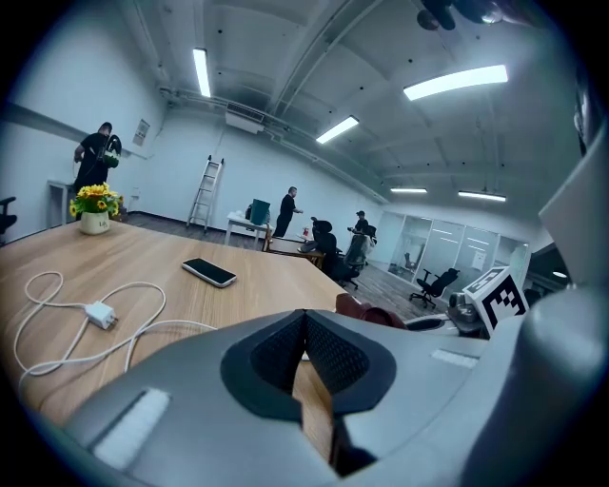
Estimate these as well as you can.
<question>Between the surface at (189, 179) and the surface at (206, 209), how far is it?</question>
<answer>3.0 ft</answer>
<question>Between the surface at (384, 292) and the surface at (297, 207), how far is it?</question>
<answer>10.7 ft</answer>
<question>Between the surface at (225, 216) and the surface at (395, 187), how far is it?</question>
<answer>18.4 ft</answer>
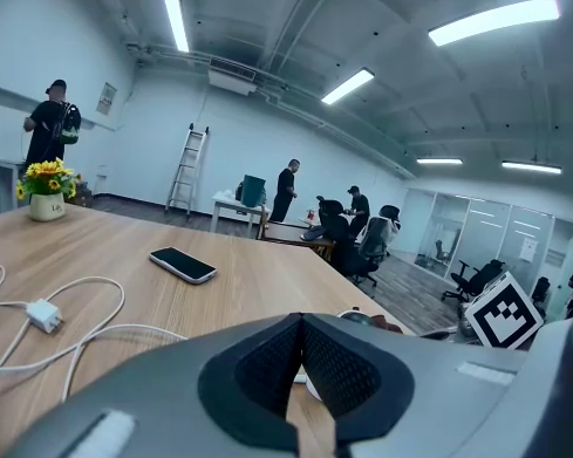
<question>Between the surface at (188, 101) and the surface at (215, 101), how far is it?</question>
<answer>1.9 ft</answer>
<question>Between the surface at (420, 202) and the surface at (273, 162), how far is it?</question>
<answer>15.4 ft</answer>
<question>Between the surface at (463, 251) and the surface at (245, 294), how far is it?</question>
<answer>18.0 ft</answer>
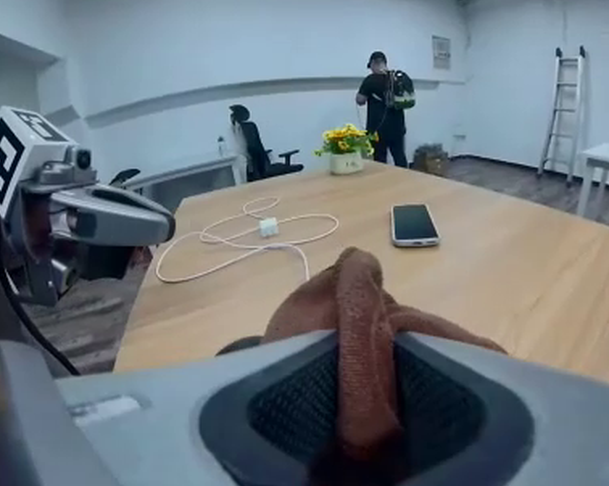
<question>Between the surface at (210, 245) and the surface at (215, 55), how far is it?</question>
<answer>9.2 ft</answer>
<question>Between the surface at (411, 12) and the surface at (355, 171), how far is it?</question>
<answer>11.8 ft</answer>
<question>Between the surface at (540, 238) and the surface at (339, 203), how far is it?</question>
<answer>1.5 ft</answer>
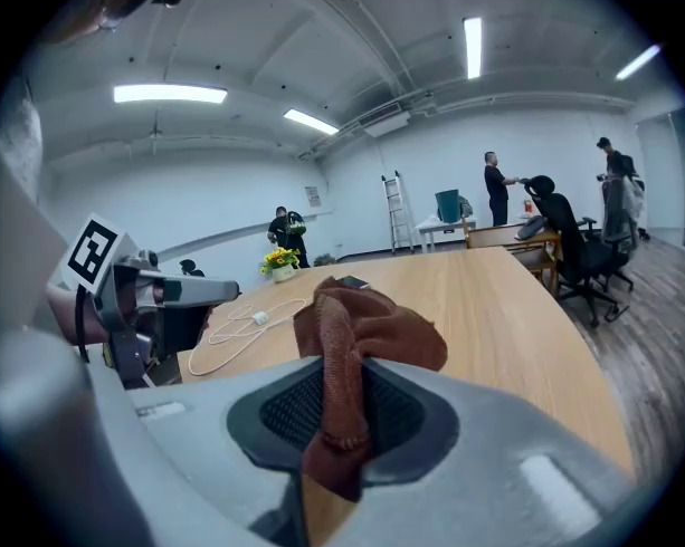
<question>Between the surface at (380, 265) and the surface at (238, 214), how far is it?</question>
<answer>9.9 ft</answer>
<question>Between the surface at (438, 255) and the surface at (464, 140), how far is it?</question>
<answer>12.4 ft</answer>
<question>Between the surface at (409, 266) and the surface at (349, 229), how far is it?</question>
<answer>13.9 ft</answer>
